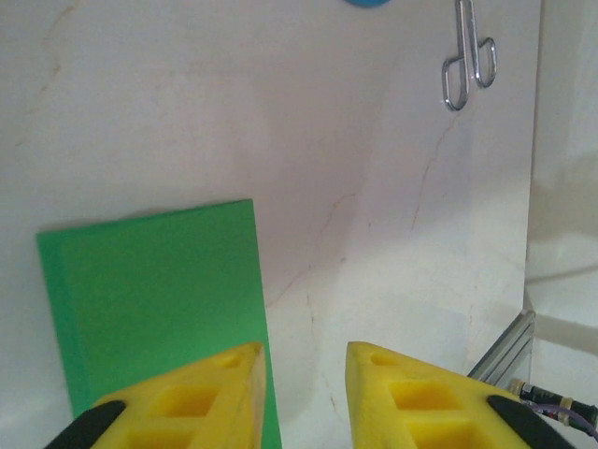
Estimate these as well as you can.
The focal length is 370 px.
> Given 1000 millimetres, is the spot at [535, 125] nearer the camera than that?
yes
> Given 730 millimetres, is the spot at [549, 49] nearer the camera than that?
yes
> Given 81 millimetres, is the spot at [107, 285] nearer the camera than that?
no
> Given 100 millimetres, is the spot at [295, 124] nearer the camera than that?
no
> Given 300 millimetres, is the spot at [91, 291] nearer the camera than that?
yes
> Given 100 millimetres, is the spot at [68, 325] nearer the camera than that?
no
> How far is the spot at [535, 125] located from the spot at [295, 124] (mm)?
Estimated: 520 millimetres.
